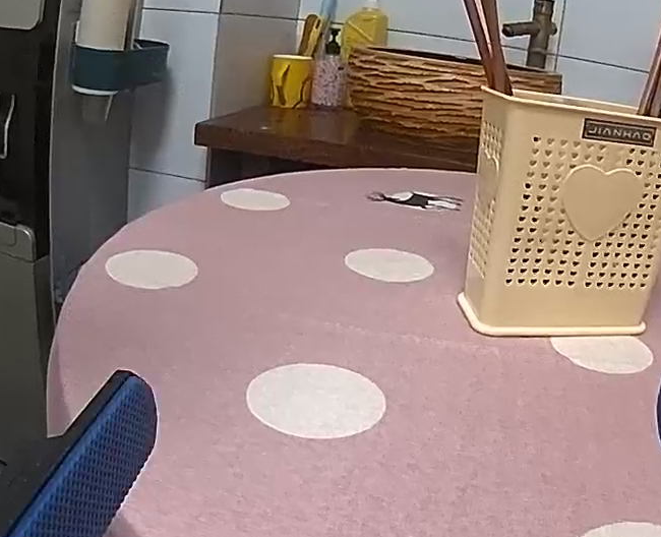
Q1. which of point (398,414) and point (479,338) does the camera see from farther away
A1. Point (479,338).

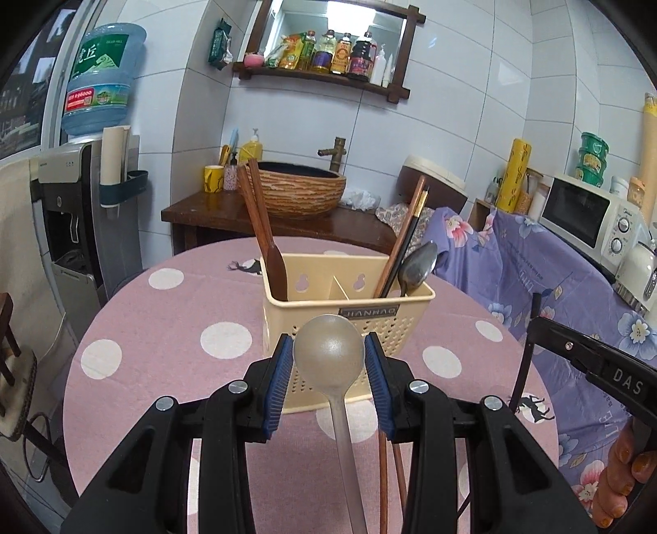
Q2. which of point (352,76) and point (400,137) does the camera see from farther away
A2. Point (400,137).

